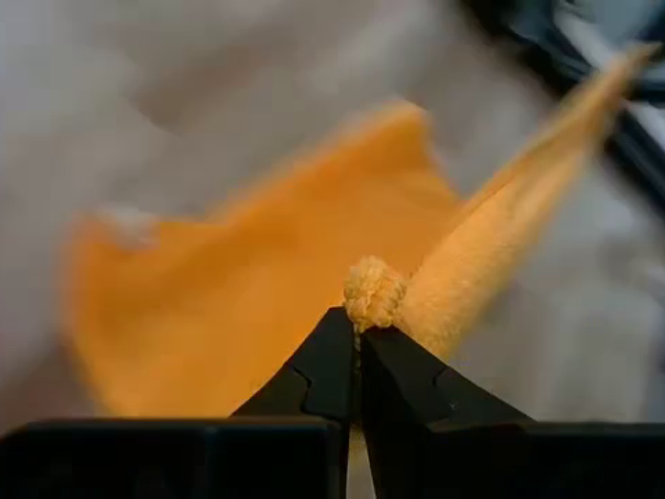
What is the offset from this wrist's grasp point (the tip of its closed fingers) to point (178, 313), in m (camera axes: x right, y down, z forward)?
(-0.093, 0.015, 0.136)

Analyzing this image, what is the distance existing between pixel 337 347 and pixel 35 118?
0.251 m

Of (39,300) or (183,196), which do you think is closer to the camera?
(39,300)

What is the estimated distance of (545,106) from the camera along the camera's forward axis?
0.499 metres

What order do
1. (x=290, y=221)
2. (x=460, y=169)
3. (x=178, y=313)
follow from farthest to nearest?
(x=460, y=169)
(x=290, y=221)
(x=178, y=313)

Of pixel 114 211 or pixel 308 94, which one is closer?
pixel 114 211

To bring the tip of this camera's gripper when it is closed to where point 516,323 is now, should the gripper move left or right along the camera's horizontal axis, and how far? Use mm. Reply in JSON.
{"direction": "right", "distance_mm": 145}

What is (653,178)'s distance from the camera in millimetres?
540

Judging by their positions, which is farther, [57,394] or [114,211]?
[114,211]

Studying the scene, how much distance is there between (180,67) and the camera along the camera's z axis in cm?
29.8

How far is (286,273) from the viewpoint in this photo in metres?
0.285

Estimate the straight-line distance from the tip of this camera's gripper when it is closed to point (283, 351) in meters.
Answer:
0.166

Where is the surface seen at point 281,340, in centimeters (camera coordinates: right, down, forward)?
(-3.1, 5.5, 26.9)

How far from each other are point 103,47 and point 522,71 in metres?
0.423

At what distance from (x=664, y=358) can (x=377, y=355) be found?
1.680 feet

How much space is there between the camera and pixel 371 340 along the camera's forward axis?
85 millimetres

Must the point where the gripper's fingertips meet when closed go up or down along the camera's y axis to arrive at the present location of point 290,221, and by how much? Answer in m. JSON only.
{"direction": "up", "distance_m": 0.039}

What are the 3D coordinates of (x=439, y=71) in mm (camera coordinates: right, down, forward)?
(102, -169, 430)

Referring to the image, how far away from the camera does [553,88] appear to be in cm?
50.6

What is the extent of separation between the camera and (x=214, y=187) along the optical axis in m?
0.283

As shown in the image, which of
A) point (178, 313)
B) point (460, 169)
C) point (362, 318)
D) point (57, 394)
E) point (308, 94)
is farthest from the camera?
point (460, 169)

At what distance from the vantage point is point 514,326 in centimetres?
37.3

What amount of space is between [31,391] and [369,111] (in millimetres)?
297

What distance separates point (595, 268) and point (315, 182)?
12.31 inches

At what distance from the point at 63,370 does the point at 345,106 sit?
26.7 centimetres

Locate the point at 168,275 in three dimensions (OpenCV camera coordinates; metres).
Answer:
(-0.091, 0.014, 0.246)

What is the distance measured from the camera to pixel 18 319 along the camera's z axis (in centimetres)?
21.3
